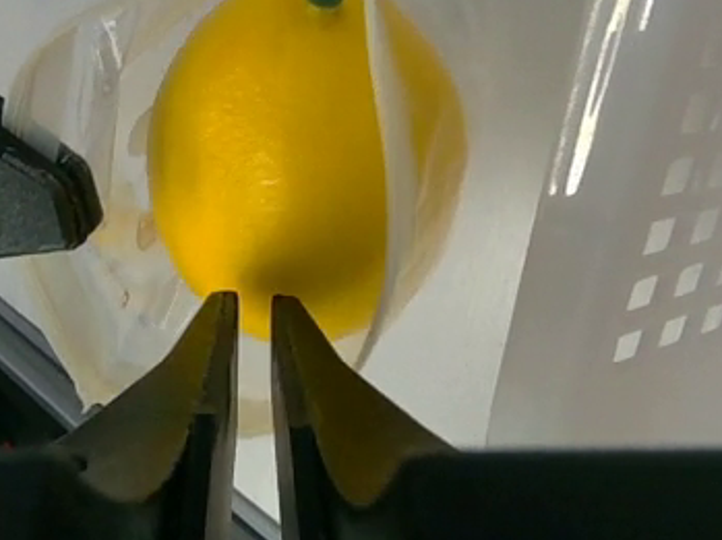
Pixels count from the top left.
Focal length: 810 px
Considering only the image's vertical axis, to reach the white perforated basket located at (718, 270), which way does the yellow lemon located at (263, 135) need to move? down
Please indicate whether the gripper jaws are to the right or left of the white perforated basket located at (718, 270) in the image. left
Please say whether the white perforated basket located at (718, 270) appears left or right of the yellow lemon located at (263, 135) in the photo. right
Assess: does a 30 mm forward motion of the gripper take the fingertips past the yellow lemon located at (263, 135)? Reply YES or NO. YES
